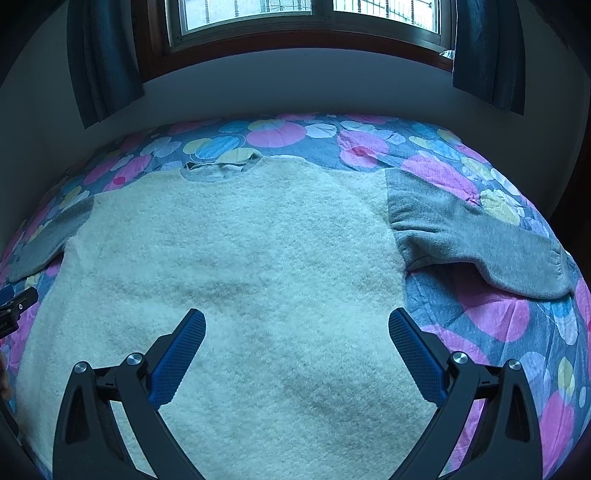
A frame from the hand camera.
* **distant one of the surface at (149, 263), the surface at (129, 396):** the surface at (149, 263)
* **the surface at (271, 91) to the surface at (129, 396) straight line:** 30.2in
* **estimated 3D distance, the surface at (253, 365) to the surface at (270, 387):** 0.9in
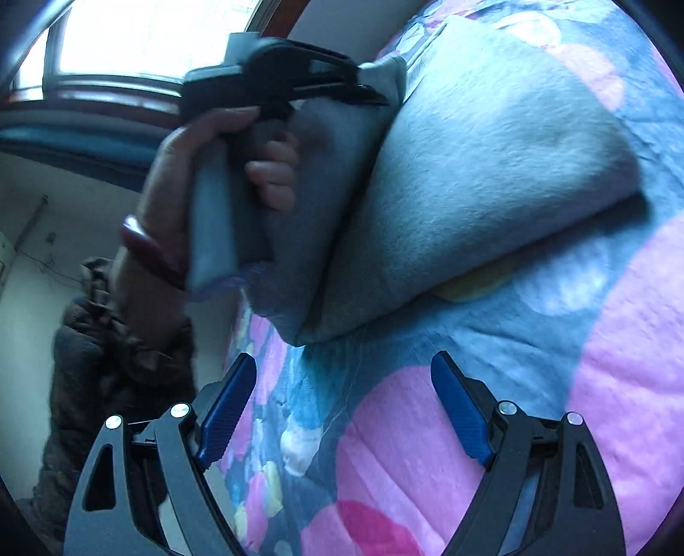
* **distant one of the garment located at (470, 171), the surface at (561, 320):** the garment located at (470, 171)
* **the surface at (473, 442) to the garment located at (470, 171) straight line:** 4.8in
* **estimated 3D distance, the surface at (242, 331) to the surface at (561, 320):** 32.7in
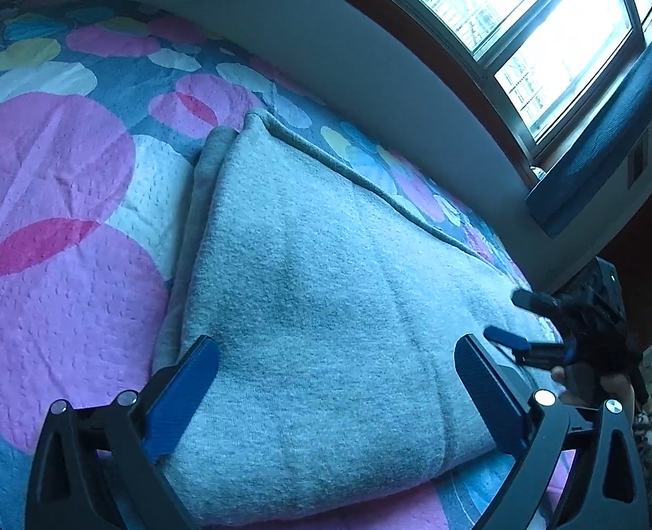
* **distant one of the soft grey fleece garment located at (319, 310), the surface at (307, 24):** the surface at (307, 24)
* **the surface at (568, 256) to the soft grey fleece garment located at (319, 310) straight line:** 87.1in
* **estimated 3D distance, the surface at (197, 215) to the surface at (303, 92):** 18.6in
